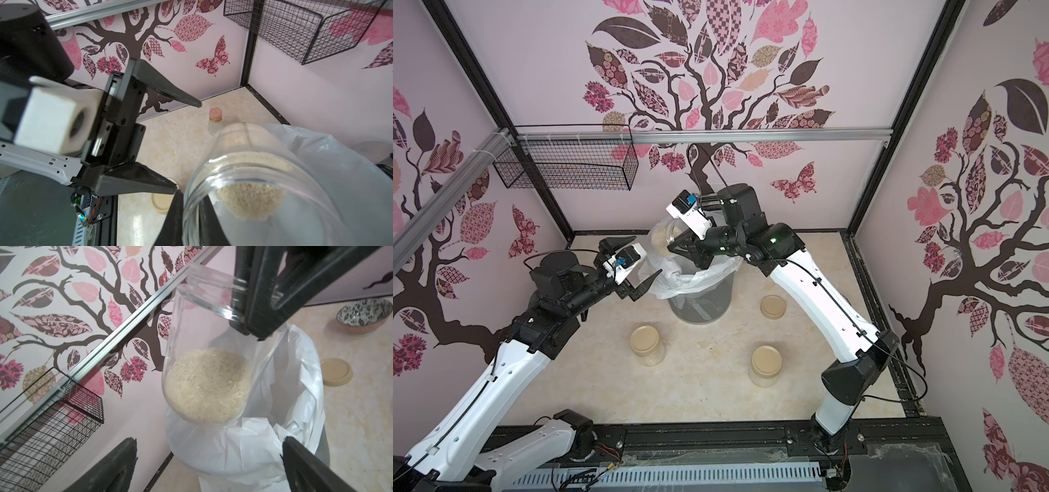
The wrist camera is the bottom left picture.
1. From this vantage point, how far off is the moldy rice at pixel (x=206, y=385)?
From the lens, the moldy rice at pixel (x=206, y=385) is about 12.0 cm away.
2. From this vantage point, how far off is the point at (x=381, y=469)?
From the lens, the point at (x=381, y=469) is about 26.5 cm away.
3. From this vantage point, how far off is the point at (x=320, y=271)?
From the lens, the point at (x=320, y=271) is about 5.7 cm away.
